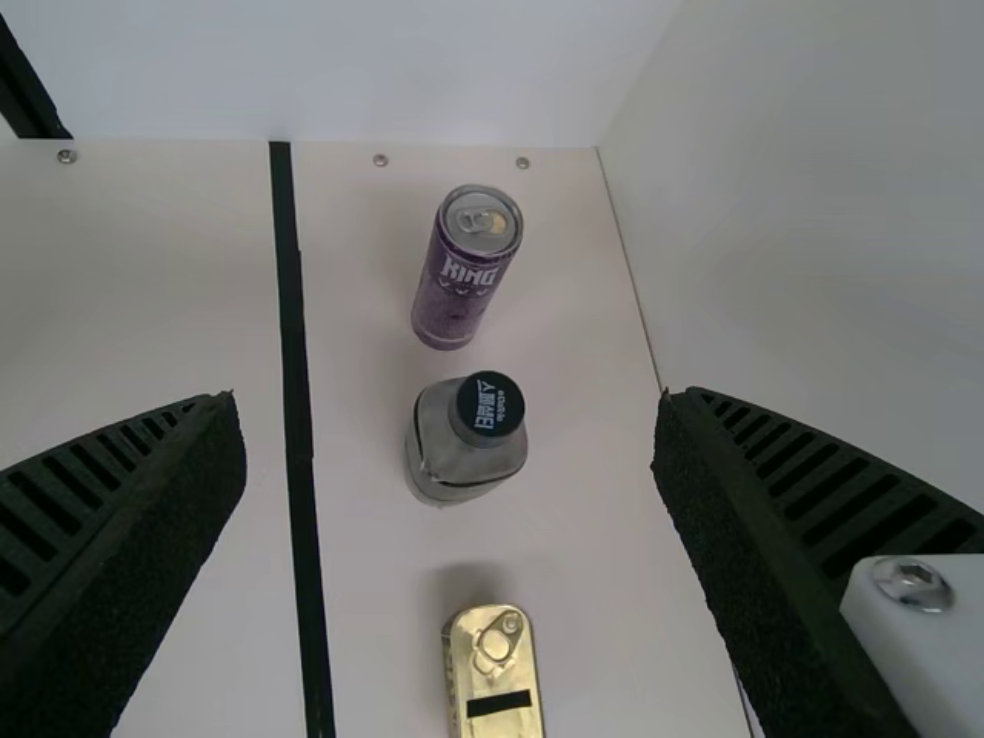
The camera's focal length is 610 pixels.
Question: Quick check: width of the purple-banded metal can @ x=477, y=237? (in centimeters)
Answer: 5.3

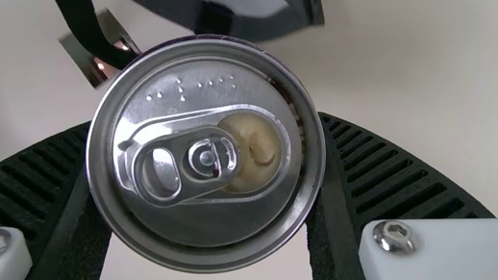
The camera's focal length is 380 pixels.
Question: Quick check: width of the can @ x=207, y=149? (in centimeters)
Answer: 5.5

